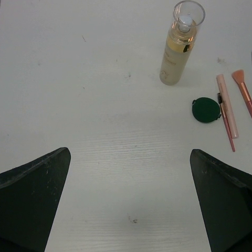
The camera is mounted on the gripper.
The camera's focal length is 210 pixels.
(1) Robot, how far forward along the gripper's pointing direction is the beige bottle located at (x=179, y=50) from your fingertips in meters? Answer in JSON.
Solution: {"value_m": 0.199}
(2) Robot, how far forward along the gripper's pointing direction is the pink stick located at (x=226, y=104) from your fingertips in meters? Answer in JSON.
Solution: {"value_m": 0.206}
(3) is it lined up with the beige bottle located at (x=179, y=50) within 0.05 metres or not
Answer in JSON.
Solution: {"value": false}
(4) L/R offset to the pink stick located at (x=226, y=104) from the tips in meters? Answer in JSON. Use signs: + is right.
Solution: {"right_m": 0.177}
